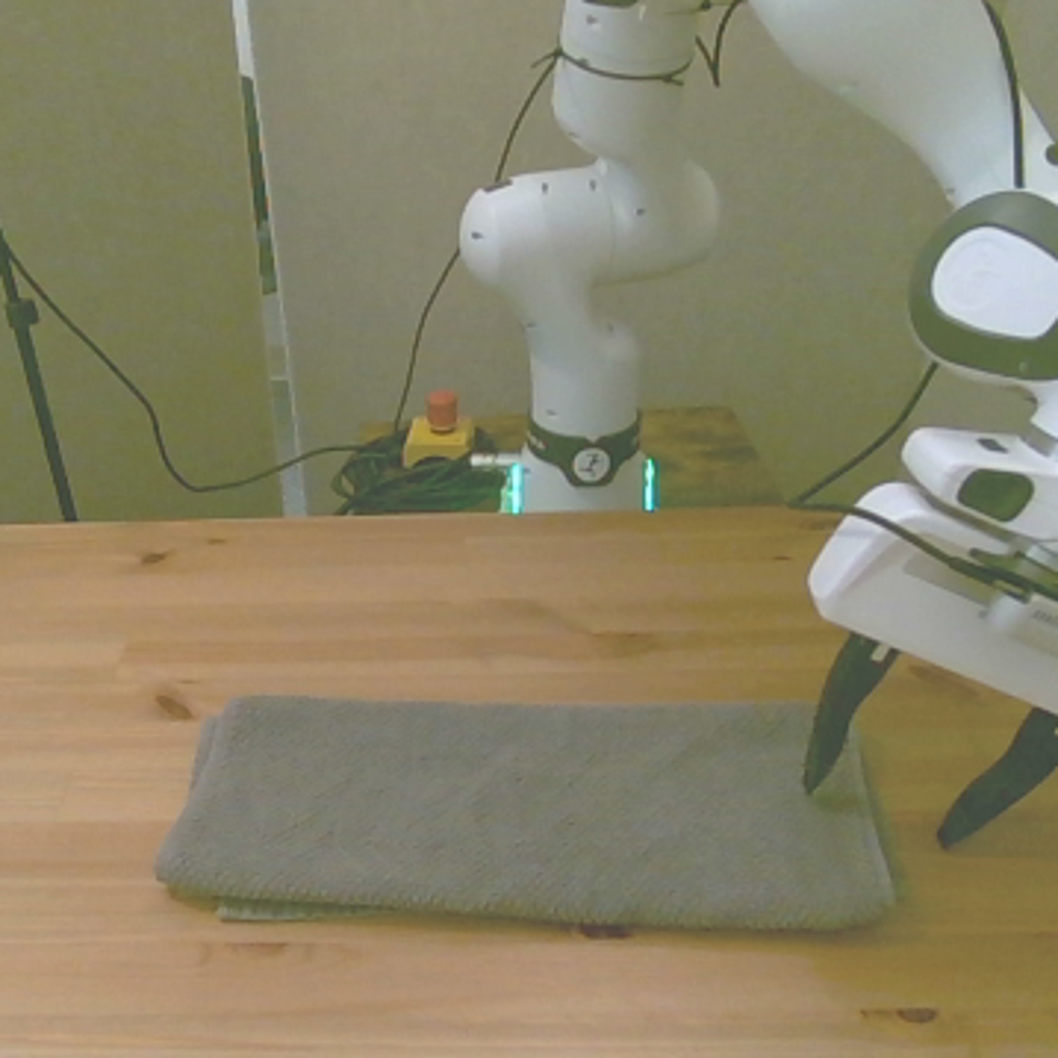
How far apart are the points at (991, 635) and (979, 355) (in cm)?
13.9
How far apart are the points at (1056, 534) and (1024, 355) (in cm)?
8.6
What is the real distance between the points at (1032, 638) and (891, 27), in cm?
34.6
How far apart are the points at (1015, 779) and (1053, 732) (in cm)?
3.2
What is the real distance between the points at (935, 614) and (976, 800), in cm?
12.1
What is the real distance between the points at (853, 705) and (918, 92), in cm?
36.2
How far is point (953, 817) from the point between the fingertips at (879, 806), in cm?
4.1
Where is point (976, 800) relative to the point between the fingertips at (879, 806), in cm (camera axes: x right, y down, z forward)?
4.6, -0.6, -1.6
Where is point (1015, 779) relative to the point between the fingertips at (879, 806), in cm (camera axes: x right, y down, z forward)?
6.1, -1.9, -2.8
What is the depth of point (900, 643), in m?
0.60
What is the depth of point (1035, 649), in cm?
58.5
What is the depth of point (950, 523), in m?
0.56
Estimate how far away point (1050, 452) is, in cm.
54.6
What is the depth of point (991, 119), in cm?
67.4
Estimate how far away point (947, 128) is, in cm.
68.7
